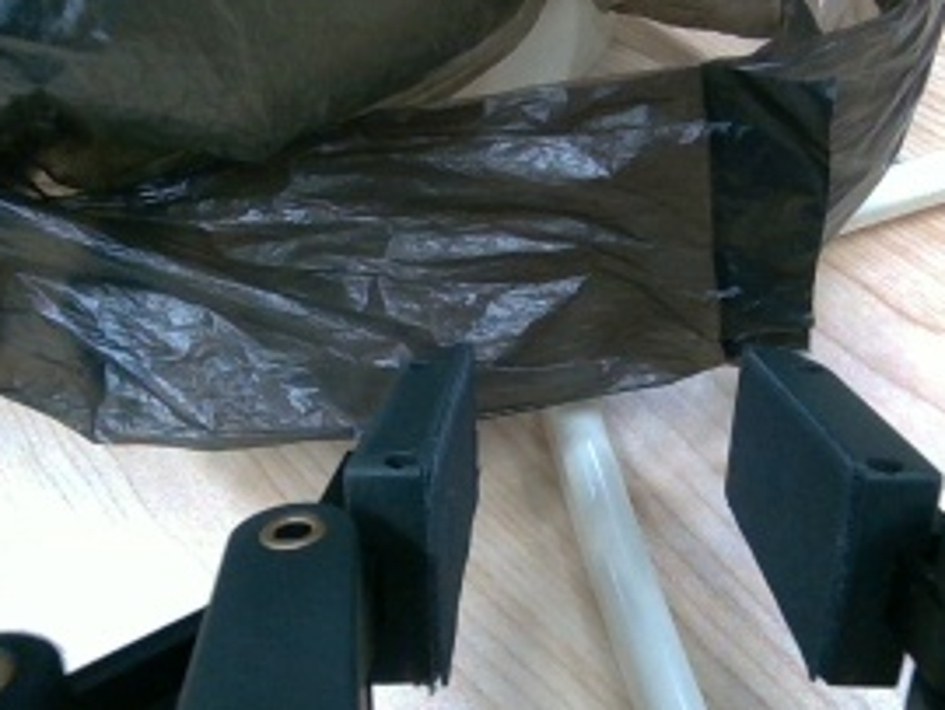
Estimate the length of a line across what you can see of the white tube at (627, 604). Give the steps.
Actual span ~ 1.1 cm
Edges: (604, 613), (659, 593)
Span in pixels = sqrt((659 - 604)**2 + (613 - 593)**2) = 59 px
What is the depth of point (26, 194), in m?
0.098
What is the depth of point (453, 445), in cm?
8.1
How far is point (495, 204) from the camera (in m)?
0.109
